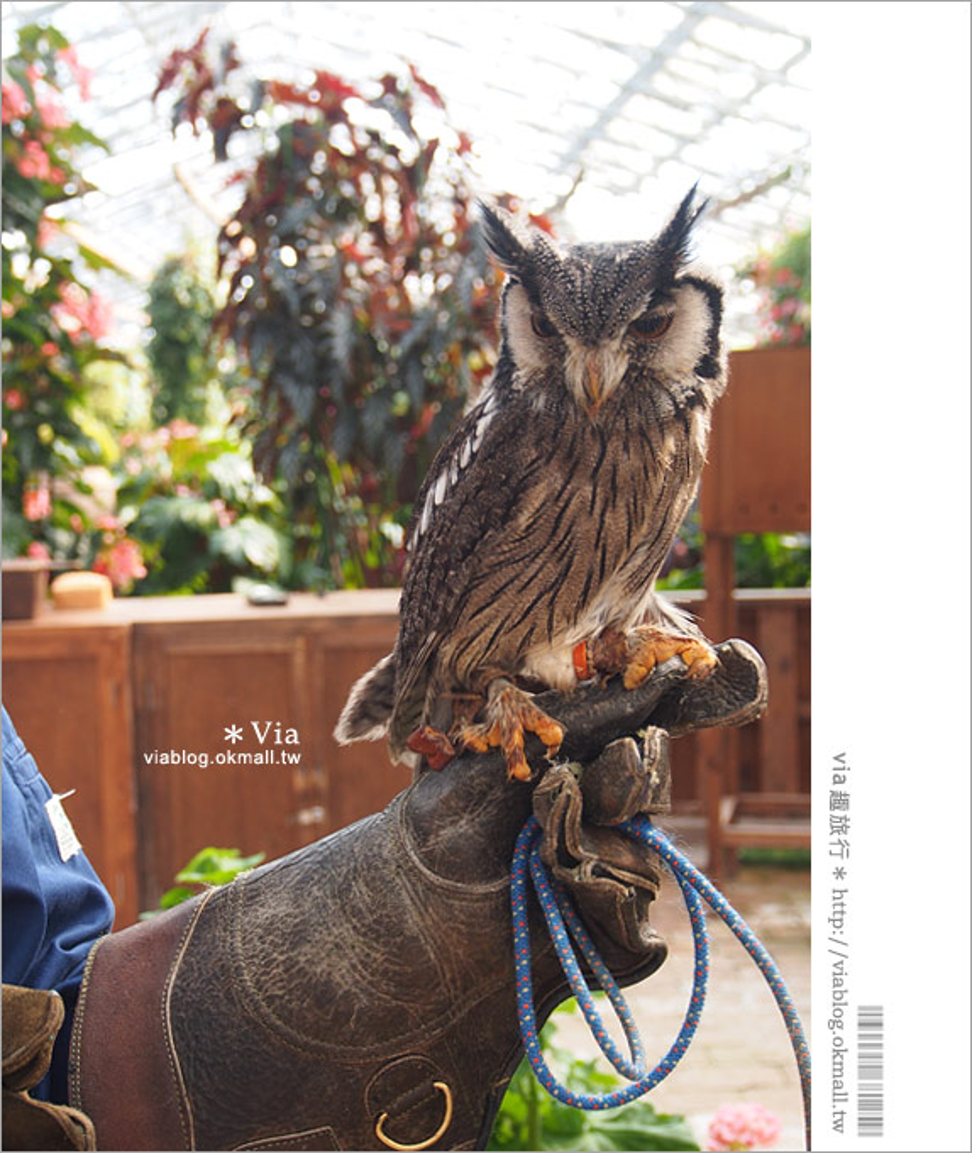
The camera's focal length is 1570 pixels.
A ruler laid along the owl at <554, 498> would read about 8.7 in.
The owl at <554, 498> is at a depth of 22.0 in.
